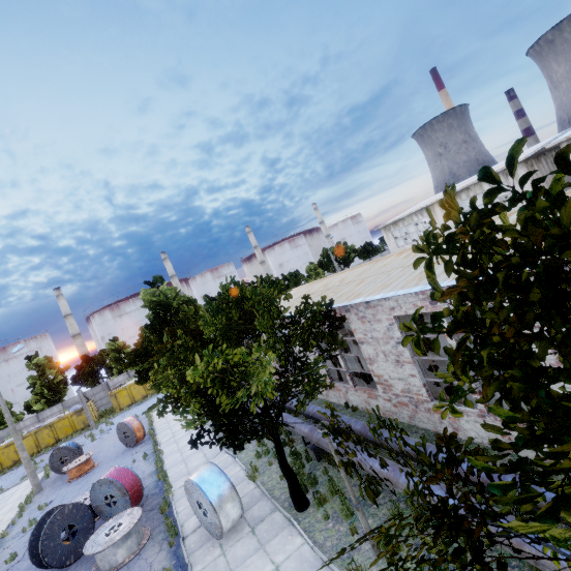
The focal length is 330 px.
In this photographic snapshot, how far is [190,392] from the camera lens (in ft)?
27.2

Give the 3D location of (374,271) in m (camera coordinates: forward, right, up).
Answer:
(16.16, 4.35, 0.69)

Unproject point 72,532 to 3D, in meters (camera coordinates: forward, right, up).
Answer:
(13.69, -8.66, -10.05)

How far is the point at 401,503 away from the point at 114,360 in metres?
50.0

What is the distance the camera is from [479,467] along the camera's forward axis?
6.19ft

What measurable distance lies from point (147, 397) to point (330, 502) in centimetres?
3839

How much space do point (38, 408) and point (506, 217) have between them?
58852 mm

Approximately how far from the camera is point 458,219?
5.92 feet

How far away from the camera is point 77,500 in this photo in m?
16.8

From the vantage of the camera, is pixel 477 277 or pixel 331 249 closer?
pixel 477 277

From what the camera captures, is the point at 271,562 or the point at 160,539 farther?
the point at 160,539

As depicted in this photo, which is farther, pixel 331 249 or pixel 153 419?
pixel 331 249

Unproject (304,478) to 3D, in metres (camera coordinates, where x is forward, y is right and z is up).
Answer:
(12.22, 0.69, -6.96)

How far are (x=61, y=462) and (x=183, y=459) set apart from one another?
546 inches

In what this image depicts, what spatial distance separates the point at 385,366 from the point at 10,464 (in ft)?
145

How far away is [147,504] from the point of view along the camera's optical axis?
50.2ft

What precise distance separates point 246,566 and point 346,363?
8.13 metres

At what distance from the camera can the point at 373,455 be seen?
3703mm

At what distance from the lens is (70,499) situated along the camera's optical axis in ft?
65.4

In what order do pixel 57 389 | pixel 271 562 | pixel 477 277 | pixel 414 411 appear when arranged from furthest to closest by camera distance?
1. pixel 57 389
2. pixel 414 411
3. pixel 271 562
4. pixel 477 277

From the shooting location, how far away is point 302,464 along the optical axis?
12.9 meters

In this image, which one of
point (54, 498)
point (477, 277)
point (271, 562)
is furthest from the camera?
point (54, 498)

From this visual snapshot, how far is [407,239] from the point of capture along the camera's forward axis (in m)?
41.8
